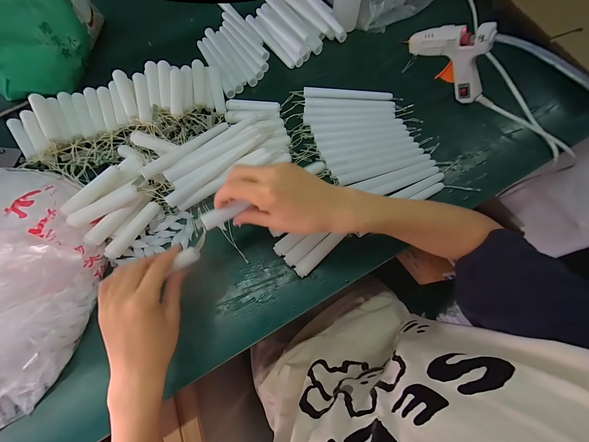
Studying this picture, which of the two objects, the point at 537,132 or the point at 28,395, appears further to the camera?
the point at 537,132

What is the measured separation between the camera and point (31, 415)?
293 mm

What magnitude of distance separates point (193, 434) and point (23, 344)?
428mm

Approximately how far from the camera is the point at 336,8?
457 mm

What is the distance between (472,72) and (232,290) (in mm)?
462

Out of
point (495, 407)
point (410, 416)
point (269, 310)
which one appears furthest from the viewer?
point (269, 310)

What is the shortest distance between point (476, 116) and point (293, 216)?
0.365m

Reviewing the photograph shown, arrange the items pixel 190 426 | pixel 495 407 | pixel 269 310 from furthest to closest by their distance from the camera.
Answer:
pixel 190 426 > pixel 269 310 > pixel 495 407

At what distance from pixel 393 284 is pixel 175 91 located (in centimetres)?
117.4

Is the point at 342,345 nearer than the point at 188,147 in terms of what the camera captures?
No

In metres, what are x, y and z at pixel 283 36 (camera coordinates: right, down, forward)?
(-0.019, -0.337, 0.452)

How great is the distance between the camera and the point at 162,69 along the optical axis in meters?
0.394

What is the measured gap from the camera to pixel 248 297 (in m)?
0.328

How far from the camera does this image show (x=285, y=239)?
0.333 metres

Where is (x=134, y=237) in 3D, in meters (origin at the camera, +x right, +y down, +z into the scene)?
(-0.219, 0.023, 0.342)

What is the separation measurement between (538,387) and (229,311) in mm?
294

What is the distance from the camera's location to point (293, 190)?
226 mm

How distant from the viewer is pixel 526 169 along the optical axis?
1.212 feet

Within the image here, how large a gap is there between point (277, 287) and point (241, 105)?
0.289 metres

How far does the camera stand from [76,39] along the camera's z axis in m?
0.406

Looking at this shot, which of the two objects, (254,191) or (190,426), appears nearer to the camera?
(254,191)

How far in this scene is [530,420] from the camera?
0.153 metres

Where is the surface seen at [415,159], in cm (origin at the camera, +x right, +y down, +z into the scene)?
(18.8, -9.5, 38.5)
